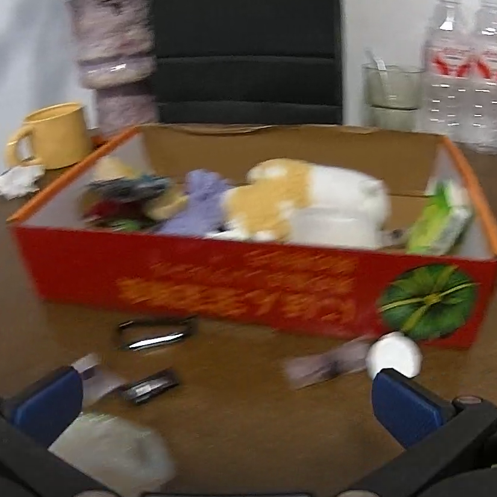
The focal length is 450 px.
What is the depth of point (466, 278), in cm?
22.7
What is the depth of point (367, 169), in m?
0.436
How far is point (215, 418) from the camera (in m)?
0.237
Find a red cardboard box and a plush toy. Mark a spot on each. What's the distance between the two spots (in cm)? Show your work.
Red cardboard box: at (329, 291), depth ≈ 25.8 cm
Plush toy: at (259, 209), depth ≈ 33.9 cm
Difference in the image plane ≈ 6.8 cm
Depth difference = 33.9 - 25.8 = 8.1 cm
Distance = √(difference in the image plane² + depth difference²) = √(6.8² + 8.1²) = 10.6 cm
